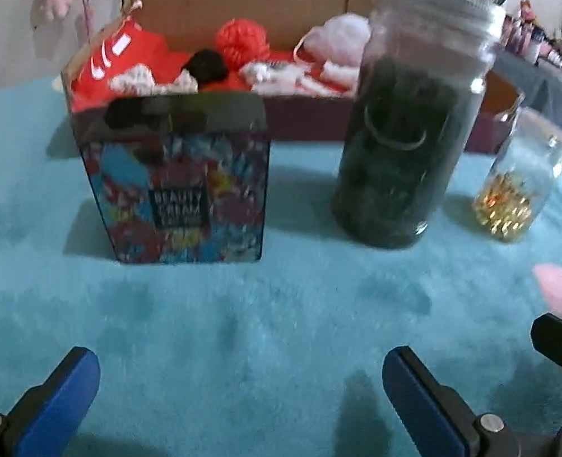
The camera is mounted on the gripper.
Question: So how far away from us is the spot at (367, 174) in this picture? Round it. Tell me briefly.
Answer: Depth: 0.15 metres.

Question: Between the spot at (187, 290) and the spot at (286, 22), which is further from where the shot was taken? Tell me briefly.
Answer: The spot at (286, 22), I'd say.

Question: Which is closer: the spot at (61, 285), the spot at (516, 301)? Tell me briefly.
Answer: The spot at (61, 285) is closer to the camera.

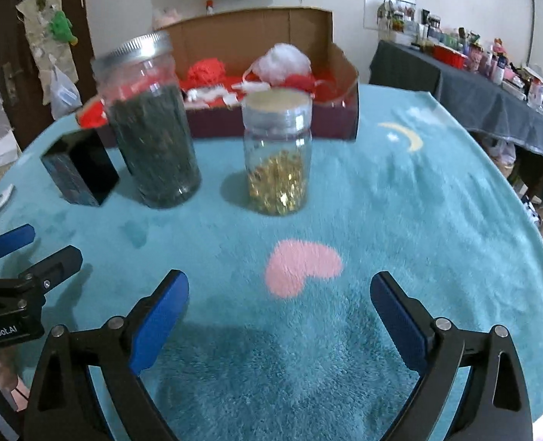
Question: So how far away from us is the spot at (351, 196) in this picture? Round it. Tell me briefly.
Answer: Depth: 0.17 metres.

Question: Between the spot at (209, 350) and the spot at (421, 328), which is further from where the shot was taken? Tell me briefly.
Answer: The spot at (209, 350), I'd say.

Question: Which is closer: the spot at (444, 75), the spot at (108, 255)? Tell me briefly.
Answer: The spot at (108, 255) is closer to the camera.

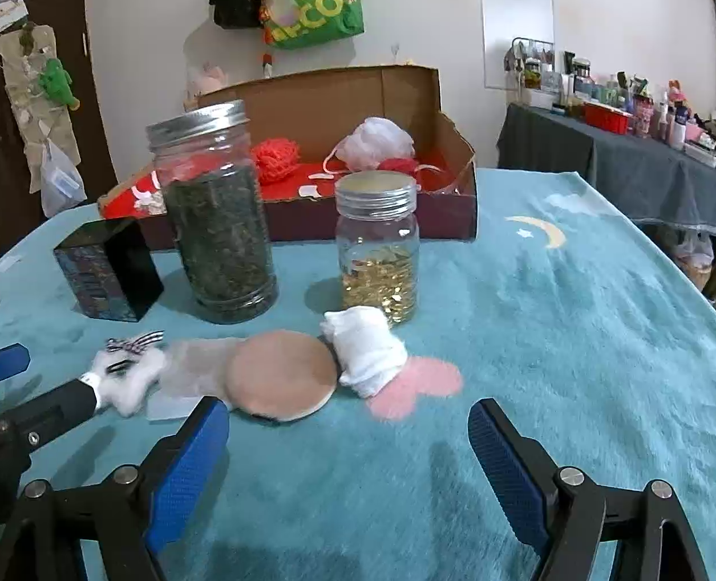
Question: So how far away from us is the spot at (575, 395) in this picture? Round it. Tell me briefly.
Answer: Depth: 0.14 metres.

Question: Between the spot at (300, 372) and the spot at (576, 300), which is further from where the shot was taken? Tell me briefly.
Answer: The spot at (576, 300), I'd say.

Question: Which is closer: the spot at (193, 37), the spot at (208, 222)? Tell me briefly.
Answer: The spot at (208, 222) is closer to the camera.

